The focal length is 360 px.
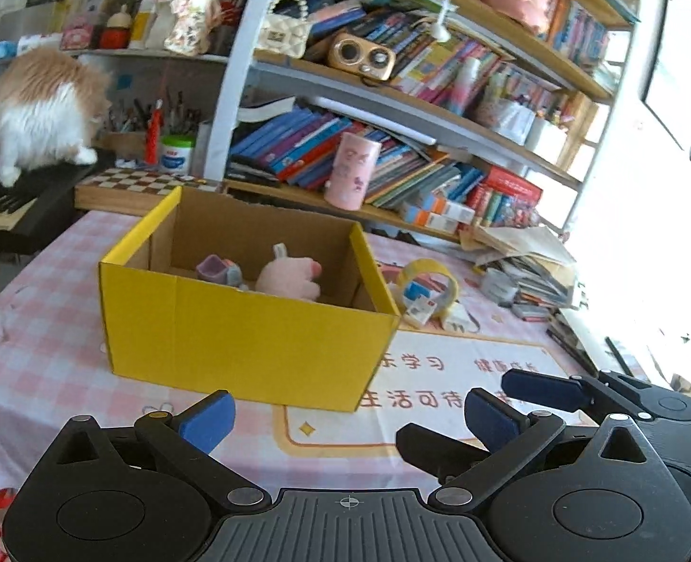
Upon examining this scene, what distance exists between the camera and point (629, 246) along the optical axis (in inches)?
52.40

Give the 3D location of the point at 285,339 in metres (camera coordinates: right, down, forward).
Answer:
(-0.046, 0.044, 0.268)

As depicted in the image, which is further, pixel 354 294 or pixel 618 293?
pixel 618 293

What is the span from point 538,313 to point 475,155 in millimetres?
499

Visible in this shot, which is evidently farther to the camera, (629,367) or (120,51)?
(120,51)

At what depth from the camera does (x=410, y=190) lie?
2.844ft

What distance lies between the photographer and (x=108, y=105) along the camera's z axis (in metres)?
0.57

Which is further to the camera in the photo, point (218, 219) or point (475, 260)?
point (475, 260)

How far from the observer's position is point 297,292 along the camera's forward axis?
0.37 metres

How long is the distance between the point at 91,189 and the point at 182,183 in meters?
0.18

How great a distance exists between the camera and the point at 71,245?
16.19 inches

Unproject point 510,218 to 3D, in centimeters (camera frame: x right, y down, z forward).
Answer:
(44.8, -17.6, 89.0)

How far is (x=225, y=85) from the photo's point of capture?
603 mm

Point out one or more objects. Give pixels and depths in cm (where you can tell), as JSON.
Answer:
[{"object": "desk", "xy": [31, 321]}, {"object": "small lilac toy car", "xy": [219, 268], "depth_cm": 40.9}, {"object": "pink plush toy", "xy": [286, 277], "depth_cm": 37.8}, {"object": "yellow cardboard box", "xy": [250, 330], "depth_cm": 26.1}]

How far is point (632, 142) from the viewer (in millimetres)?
1074

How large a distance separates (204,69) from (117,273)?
0.83 m

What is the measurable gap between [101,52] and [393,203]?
2.741ft

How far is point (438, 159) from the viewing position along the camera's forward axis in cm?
82.7
